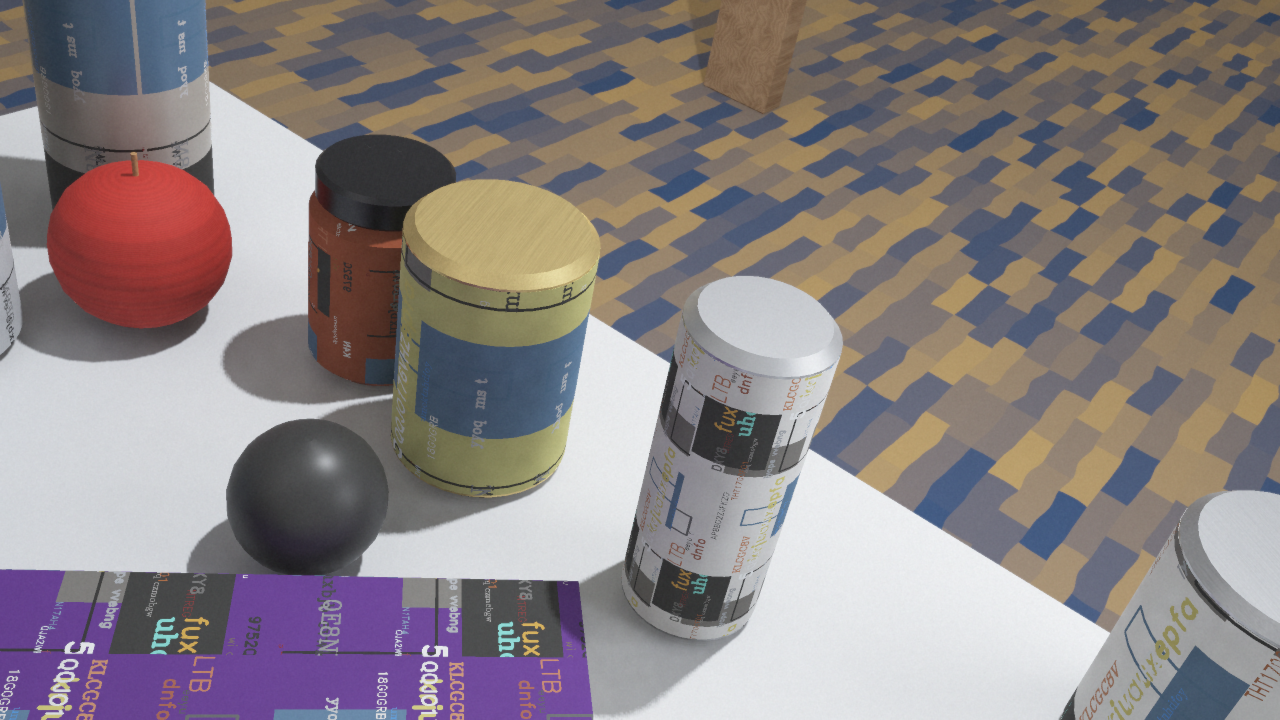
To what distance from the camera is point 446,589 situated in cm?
42.3

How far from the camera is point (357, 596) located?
0.414 metres

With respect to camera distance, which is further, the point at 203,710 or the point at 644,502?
the point at 644,502

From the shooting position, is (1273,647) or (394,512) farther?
(394,512)

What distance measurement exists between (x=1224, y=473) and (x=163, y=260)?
169.4 cm

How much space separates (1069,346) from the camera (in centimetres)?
201.1

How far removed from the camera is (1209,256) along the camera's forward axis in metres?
2.353

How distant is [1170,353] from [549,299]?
1856 mm

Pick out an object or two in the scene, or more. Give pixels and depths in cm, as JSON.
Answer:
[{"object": "jar", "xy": [363, 248], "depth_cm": 48.8}, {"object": "ball", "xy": [307, 497], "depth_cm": 41.3}]

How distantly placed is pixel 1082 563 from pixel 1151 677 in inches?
50.64

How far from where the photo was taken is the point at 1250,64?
129.47 inches

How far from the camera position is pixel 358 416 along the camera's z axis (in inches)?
20.52

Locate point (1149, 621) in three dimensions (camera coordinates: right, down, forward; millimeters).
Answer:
(164, 84, 392)

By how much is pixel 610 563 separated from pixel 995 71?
2715 millimetres

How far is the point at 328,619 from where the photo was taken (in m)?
0.404

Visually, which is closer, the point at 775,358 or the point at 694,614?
the point at 775,358

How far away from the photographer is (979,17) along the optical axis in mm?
3220

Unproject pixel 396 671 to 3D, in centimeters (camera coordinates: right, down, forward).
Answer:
(-7.8, 10.0, 39.2)
